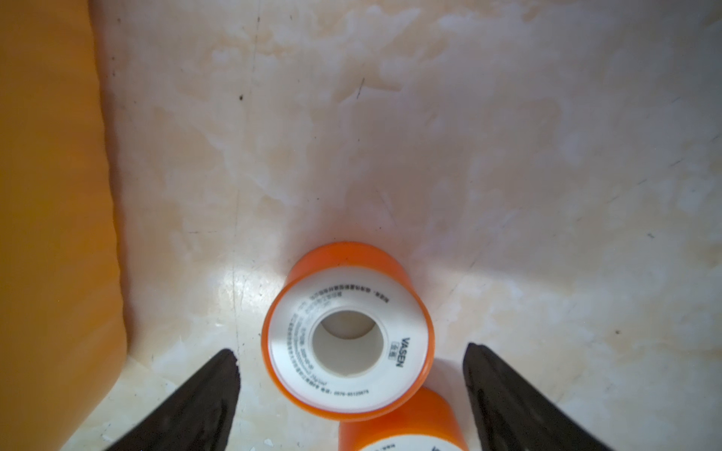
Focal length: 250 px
Do you know how far the fingertips are from the orange roll located at 347,335? Report lengths in millimetres. 40 mm
What move in the plane normal to the approach direction makes the tool tip face the shallow yellow-orange plastic storage box located at 61,303 head-on? Report lengths in millimetres. left: 107 mm, up: 21 mm
Give the along-axis distance from the fingertip plane to the shallow yellow-orange plastic storage box located at 61,303. Report lengths in millimetres. 6 mm
